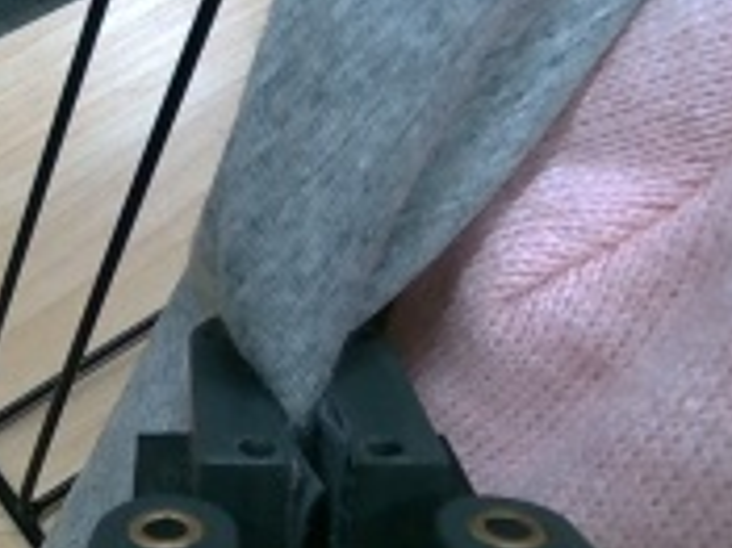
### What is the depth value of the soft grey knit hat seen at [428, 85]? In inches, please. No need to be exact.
3 in.

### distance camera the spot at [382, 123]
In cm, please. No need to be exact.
Approximately 9 cm.

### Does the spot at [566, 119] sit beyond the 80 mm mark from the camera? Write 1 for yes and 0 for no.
1

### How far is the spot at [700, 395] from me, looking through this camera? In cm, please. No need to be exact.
I'd say 9 cm.

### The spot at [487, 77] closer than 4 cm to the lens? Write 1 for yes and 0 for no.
0

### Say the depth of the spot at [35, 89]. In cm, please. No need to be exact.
Roughly 33 cm.

